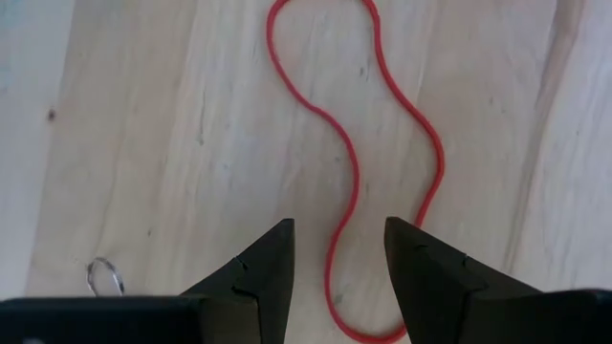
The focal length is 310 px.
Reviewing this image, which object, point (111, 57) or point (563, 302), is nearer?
point (563, 302)

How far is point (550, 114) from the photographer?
125mm

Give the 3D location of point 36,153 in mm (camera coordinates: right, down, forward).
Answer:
(-111, -9, 125)

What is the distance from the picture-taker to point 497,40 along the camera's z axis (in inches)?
4.89

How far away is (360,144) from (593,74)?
3.92 inches

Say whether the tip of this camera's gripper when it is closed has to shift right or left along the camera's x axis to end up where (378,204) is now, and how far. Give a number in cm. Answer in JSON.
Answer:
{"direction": "right", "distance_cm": 1.8}

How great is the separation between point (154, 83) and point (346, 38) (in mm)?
80

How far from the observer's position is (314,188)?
126mm

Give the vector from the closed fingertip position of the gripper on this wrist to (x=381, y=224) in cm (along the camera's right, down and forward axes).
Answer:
(2.0, 0.1, 1.7)

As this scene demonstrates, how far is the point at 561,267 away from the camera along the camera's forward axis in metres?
0.127

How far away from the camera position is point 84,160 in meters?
0.125

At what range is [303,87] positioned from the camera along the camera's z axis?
4.90 inches

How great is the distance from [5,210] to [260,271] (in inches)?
5.03

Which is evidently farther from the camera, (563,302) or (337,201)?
(337,201)

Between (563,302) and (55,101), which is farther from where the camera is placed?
(55,101)

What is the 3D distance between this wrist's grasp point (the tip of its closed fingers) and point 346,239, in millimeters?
19

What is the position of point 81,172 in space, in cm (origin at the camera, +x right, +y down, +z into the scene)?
(-9.3, -0.1, 12.5)

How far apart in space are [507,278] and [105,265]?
0.462 ft

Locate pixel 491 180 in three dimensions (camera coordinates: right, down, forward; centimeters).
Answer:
(7.5, 0.2, 12.6)

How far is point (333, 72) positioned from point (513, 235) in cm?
10.0

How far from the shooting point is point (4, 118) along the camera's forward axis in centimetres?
12.4

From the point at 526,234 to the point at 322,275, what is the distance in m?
0.086

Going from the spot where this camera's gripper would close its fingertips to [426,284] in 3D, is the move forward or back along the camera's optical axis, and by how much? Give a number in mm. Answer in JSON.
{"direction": "back", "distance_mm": 35}

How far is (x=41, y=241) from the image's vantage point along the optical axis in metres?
0.126

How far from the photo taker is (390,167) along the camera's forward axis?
0.126 metres
